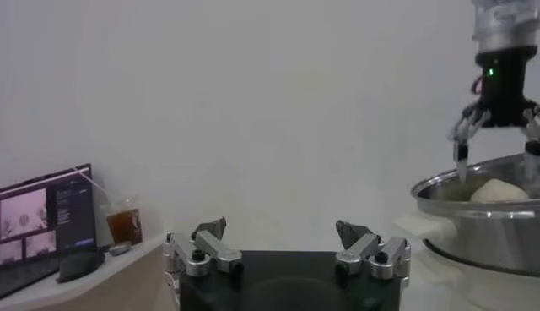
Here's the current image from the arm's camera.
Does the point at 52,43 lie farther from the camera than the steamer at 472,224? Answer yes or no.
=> Yes
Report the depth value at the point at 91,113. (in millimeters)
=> 820 mm
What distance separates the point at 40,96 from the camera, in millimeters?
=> 838 mm
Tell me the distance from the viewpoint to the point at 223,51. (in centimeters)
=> 75.8 cm
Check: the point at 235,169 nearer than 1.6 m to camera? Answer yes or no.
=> Yes
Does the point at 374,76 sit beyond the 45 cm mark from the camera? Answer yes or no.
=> Yes
